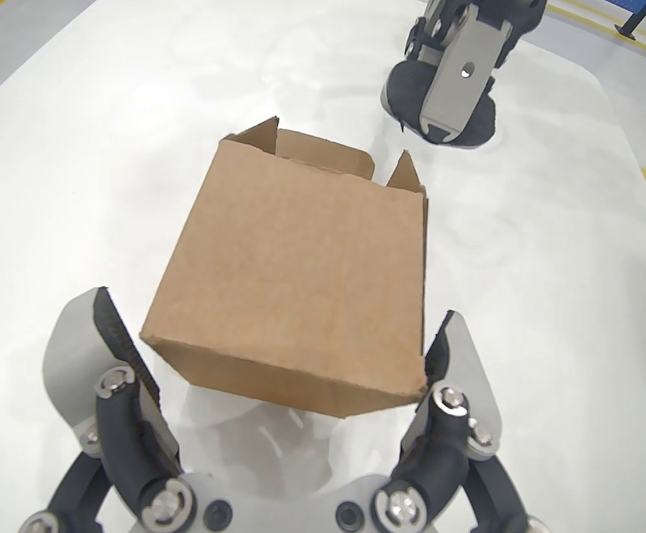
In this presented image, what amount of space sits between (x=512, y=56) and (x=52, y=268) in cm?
53.4

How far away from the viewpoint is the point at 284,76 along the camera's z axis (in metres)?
0.291

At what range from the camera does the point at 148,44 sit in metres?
0.277

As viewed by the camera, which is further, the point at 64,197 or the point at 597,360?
the point at 597,360

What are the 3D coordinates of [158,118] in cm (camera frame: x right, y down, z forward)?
(-12.6, -11.4, 23.4)

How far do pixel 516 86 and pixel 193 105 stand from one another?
13.91 inches

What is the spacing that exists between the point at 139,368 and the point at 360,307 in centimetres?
6.9

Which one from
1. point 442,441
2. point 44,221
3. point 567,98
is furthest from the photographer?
point 567,98

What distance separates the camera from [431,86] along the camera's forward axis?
5.73 inches

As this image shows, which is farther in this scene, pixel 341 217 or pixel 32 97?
pixel 32 97

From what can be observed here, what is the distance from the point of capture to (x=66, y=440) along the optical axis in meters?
0.121

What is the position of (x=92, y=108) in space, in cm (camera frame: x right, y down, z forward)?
(-17.7, -12.3, 22.5)

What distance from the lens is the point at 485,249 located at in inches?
9.51

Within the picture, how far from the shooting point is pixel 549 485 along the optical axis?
0.165m

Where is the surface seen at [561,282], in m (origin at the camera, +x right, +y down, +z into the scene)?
(0.178, 0.012, 0.244)

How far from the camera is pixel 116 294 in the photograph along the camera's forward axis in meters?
0.161

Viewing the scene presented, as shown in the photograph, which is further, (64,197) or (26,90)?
(26,90)

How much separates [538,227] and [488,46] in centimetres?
17.7

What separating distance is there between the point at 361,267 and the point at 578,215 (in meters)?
0.284

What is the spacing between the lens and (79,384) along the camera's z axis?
0.068m

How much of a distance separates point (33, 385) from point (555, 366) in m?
0.303

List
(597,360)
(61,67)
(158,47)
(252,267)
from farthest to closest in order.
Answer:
(158,47) > (61,67) > (597,360) > (252,267)

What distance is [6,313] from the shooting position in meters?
0.141
